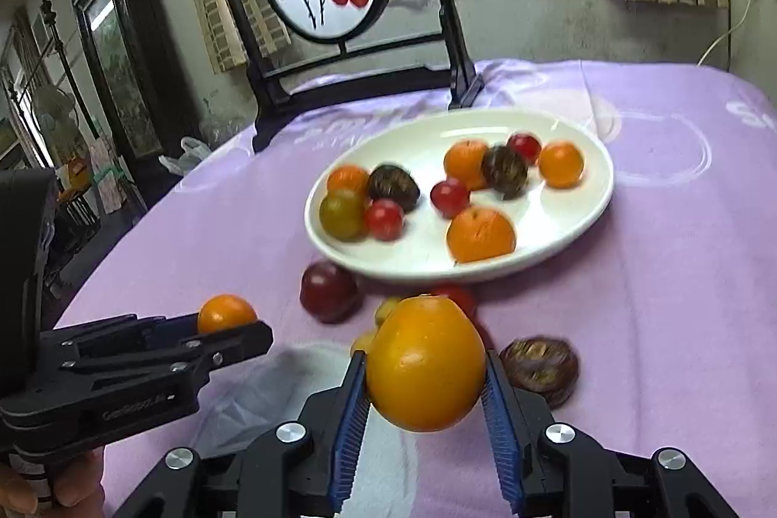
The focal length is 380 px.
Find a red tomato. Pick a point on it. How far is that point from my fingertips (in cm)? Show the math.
Where the fingertips would meet: at (430, 369), depth ≈ 12.9 cm
Red tomato: at (385, 216), depth ≈ 28.4 cm
Forward = object depth − fingertip depth = 28.4 − 12.9 = 15.5 cm
Right of the fingertips ≈ -3.2 cm
Down from the fingertips ≈ -7.3 cm
Total distance = √(forward² + right² + down²) = √(15.5² + (-3.2)² + (-7.3)²) = 17.4 cm
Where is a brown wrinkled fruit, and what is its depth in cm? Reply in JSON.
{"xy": [540, 364], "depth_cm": 17.6}
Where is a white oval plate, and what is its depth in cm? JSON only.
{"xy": [550, 219], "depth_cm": 27.6}
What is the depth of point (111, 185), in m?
1.410
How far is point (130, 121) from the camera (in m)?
1.303
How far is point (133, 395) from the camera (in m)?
0.097
